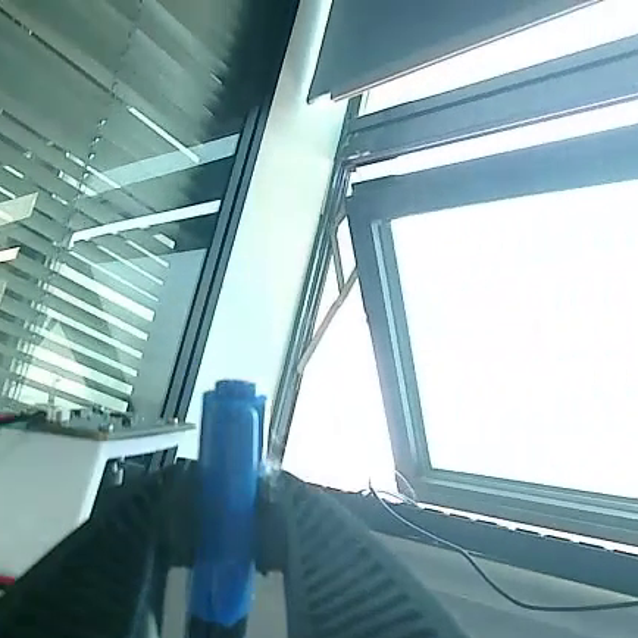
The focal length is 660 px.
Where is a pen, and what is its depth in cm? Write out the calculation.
Pixel: (228, 427)
Edges: (196, 541), (256, 546)
Span in the image = sqrt((256 - 196)**2 + (546 - 541)**2) = 60 px
Physical span ~ 1.1 cm
Depth = focal length * physical span / span in the image = 660 * 1.1 / 60 = 12.1 cm
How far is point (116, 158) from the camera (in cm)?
80.7
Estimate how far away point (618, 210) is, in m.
0.811
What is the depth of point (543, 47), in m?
0.851
